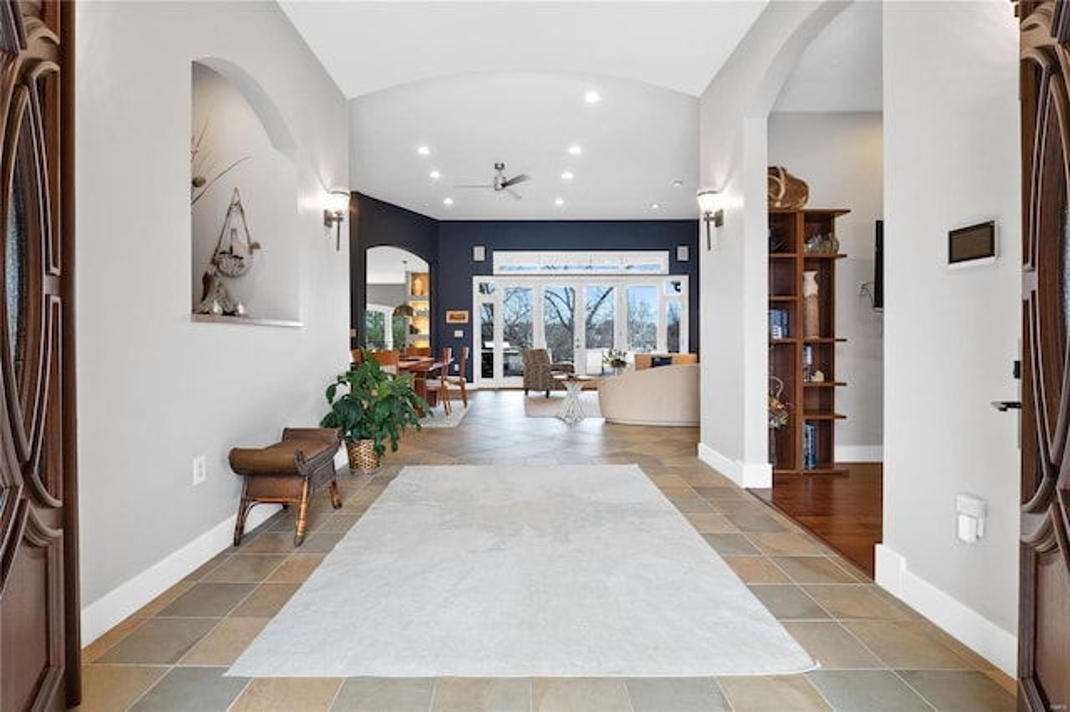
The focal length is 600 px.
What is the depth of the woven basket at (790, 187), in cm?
434.4
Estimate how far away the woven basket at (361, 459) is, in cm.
440.2
